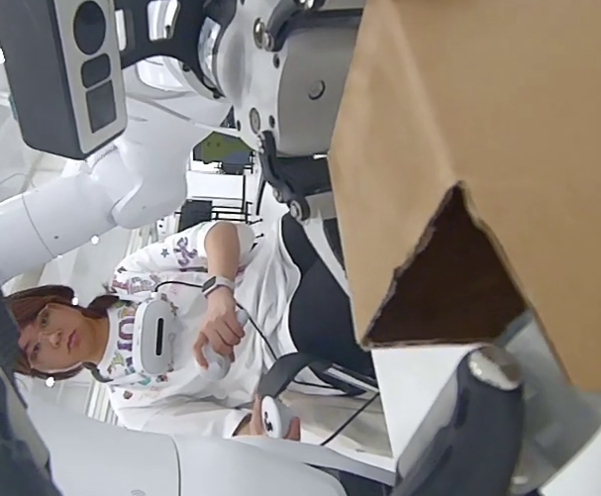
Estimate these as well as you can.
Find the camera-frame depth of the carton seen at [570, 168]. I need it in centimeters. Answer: approximately 9.0 cm
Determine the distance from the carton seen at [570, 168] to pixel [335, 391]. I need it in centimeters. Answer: approximately 88.6 cm
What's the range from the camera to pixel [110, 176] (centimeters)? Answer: approximately 55.0 cm
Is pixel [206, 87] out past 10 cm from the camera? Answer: yes
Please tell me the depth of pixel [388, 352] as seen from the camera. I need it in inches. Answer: approximately 15.1 in
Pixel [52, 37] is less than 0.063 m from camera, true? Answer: no
